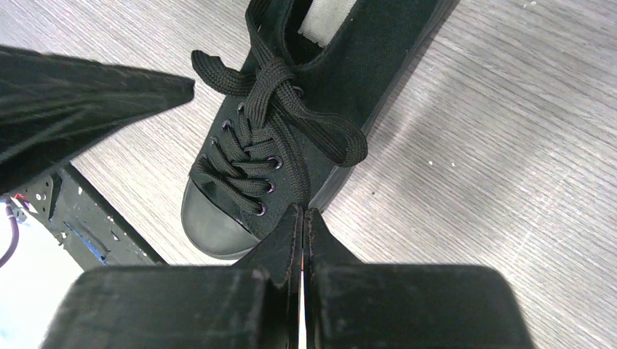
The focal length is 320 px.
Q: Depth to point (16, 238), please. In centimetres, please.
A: 42.7 cm.
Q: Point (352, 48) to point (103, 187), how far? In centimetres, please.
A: 31.8 cm.
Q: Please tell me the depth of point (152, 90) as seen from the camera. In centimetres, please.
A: 10.9 cm.
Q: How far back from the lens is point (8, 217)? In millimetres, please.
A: 442 mm.
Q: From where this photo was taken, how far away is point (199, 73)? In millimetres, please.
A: 132 mm.
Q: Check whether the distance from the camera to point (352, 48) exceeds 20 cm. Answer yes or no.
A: No.
